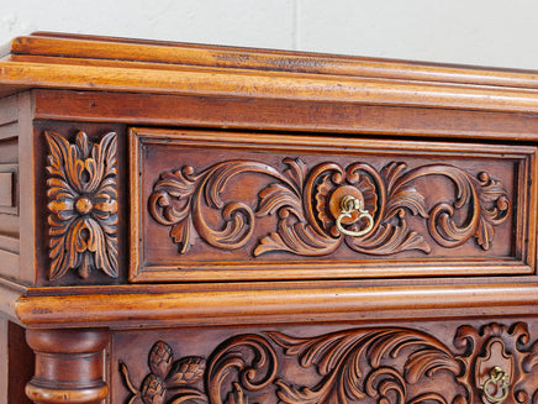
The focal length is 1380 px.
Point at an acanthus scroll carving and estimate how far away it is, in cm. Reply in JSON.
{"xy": [321, 206], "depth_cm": 133.5}
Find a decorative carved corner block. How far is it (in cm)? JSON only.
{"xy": [82, 205], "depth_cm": 121.7}
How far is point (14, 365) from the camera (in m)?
1.318
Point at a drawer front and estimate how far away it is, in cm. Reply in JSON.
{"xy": [326, 208], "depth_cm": 133.7}
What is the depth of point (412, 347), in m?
1.455
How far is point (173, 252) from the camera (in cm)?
127.3
